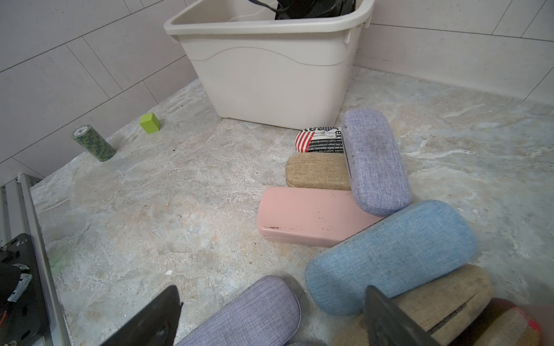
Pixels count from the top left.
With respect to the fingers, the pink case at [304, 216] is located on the right.
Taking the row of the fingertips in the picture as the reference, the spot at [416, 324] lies below it.
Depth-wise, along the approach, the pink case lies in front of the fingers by 15 centimeters.
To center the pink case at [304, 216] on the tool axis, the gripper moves 5 centimeters to the right and 6 centimeters down.
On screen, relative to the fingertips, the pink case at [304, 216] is higher.
